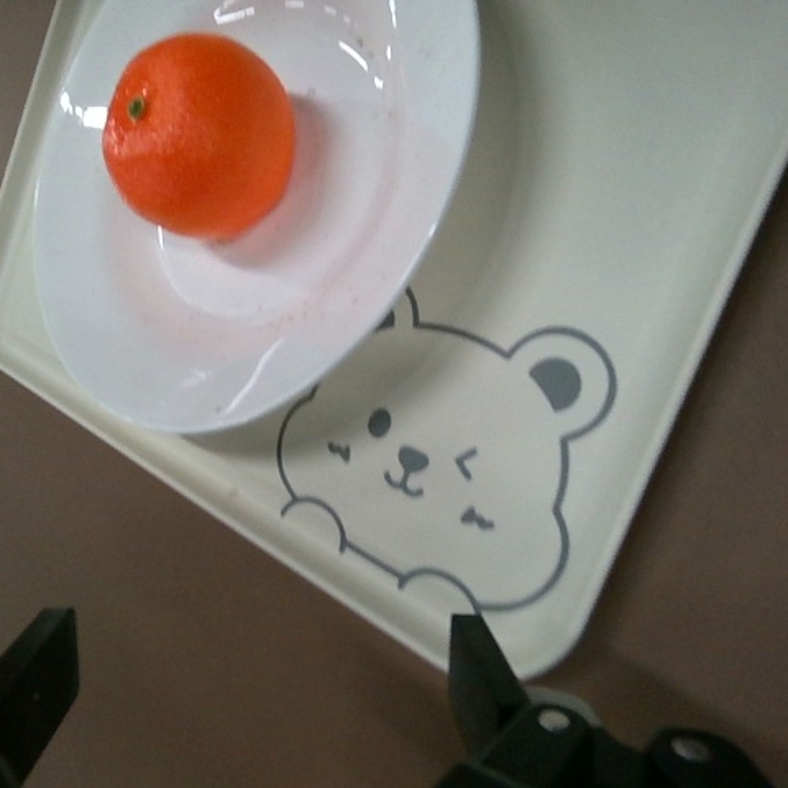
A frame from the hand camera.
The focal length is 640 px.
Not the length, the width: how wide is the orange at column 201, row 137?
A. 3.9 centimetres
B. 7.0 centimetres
B
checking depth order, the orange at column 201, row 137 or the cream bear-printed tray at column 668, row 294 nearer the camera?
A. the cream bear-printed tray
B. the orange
A
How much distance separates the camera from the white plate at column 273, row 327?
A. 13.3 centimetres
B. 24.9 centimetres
B
